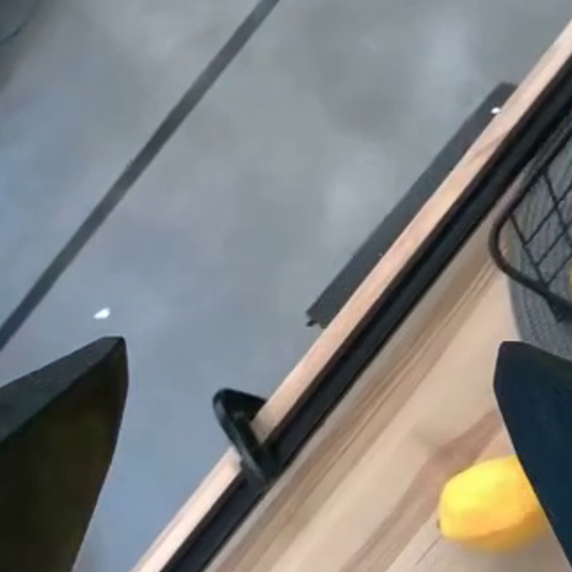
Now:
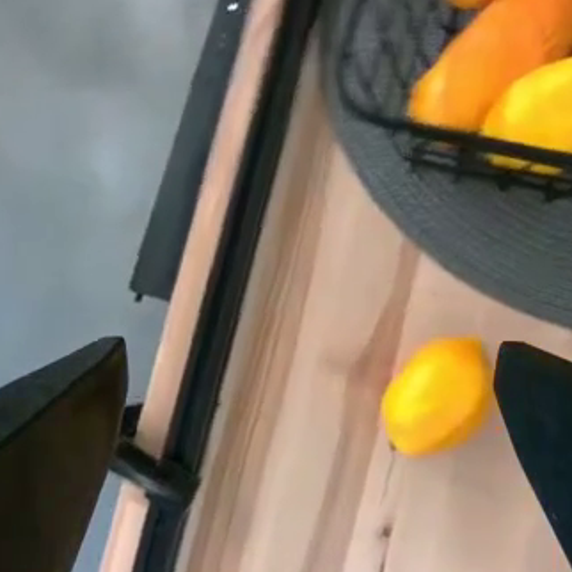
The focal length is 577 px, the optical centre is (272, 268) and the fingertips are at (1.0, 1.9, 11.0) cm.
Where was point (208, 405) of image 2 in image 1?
[314, 421]
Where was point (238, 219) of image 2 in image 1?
[393, 298]
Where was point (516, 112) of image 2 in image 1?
out of view
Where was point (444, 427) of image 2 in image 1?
[486, 527]
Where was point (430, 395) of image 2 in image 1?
[486, 498]
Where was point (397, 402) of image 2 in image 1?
[457, 490]
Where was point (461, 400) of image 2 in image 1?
[507, 513]
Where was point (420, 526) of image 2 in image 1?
out of view
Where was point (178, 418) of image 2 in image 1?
[288, 419]
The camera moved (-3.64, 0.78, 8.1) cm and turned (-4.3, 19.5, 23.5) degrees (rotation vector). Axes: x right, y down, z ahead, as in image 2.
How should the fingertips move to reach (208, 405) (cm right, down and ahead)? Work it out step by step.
Same point in image 1: (314, 421)
Lens distortion: small
With the camera's turn undone = (314, 421) rotated by (4.3, -19.5, -23.5) degrees = (170, 389)
Parallax in x = 170 − 208 = -38 px
Pixels from centre = 170 − 272 = -102 px
Depth = (focal length × move right − pixels from centre × move ahead) / parallax = (577 × (-3.64) − (-102) × 8.1) / (-38) = (-2100.28 − (-826.2)) / (-38) = -1274.08 / (-38) = 33.5 cm
Right of the camera = (x − centre x) × depth / focal length = (208 − 272) × 33.5 / 577 = -3.7 cm
Down from the camera = (y − centre y) × depth / focal length = (405 − 268) × 33.5 / 577 = 8.0 cm
Offset = (right, down, depth) − fingertips = (-3.7, 8.0, 33.5) − (1.0, 1.9, 11.0) = (-4.7, 6.1, 22.5) cm
Between the fingers? no
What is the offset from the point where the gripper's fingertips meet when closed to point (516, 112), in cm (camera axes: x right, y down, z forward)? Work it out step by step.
Same point in image 1: out of view, so can't triangulate
Estimated depth ≈ 25.9 cm
Right of the camera = (x − centre x) × depth / focal length = (516 − 272) × 25.9 / 577 = 11.0 cm
Down from the camera = (y − centre y) × depth / focal length = (112 − 268) × 25.9 / 577 = -7.0 cm
Offset = (right, down, depth) − fingertips = (11.0, -7.0, 25.9) − (1.0, 1.9, 11.0) = (10.0, -8.9, 14.9) cm
Between the fingers? no
